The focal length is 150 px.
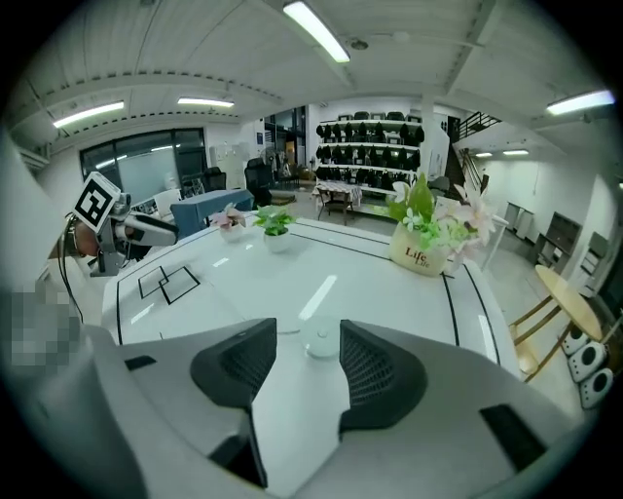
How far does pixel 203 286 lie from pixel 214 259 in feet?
0.283

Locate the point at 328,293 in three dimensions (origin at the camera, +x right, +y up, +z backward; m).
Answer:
(0.029, -0.072, -0.221)

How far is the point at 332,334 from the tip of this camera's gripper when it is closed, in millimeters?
84

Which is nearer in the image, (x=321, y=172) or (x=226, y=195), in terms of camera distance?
(x=226, y=195)

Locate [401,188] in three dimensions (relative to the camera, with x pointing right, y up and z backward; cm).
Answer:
(19.1, 12.3, -26.4)

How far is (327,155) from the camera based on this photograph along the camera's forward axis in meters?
2.669

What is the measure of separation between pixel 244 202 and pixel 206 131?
3.813m

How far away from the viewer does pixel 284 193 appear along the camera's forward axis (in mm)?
4386

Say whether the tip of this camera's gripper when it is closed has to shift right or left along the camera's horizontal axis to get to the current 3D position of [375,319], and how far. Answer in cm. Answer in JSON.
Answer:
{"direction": "right", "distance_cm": 9.6}

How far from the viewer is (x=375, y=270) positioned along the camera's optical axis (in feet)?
0.873

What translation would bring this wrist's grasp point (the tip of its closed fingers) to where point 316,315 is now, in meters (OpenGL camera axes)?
(0.017, -0.038, -0.081)

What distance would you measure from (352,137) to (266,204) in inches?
80.81

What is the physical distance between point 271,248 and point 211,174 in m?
3.204

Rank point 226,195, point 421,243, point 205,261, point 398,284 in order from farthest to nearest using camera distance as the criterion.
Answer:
point 226,195 > point 205,261 > point 398,284 > point 421,243

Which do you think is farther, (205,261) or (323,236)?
(323,236)

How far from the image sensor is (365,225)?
258.5 centimetres

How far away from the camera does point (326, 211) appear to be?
10.717ft

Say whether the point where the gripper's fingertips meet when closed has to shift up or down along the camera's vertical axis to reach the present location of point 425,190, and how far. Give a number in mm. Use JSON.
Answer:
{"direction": "up", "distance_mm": 150}

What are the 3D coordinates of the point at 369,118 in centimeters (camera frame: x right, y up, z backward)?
(109.4, 236.9, -206.6)

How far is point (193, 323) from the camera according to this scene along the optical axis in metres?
0.164

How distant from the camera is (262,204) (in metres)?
2.254

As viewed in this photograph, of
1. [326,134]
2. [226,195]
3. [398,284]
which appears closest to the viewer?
[398,284]

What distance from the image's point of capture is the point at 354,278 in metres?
0.250

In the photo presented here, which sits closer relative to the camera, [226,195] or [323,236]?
[323,236]

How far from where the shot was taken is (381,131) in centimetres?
202.2

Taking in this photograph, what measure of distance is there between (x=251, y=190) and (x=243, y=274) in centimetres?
237.1

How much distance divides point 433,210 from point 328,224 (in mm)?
300
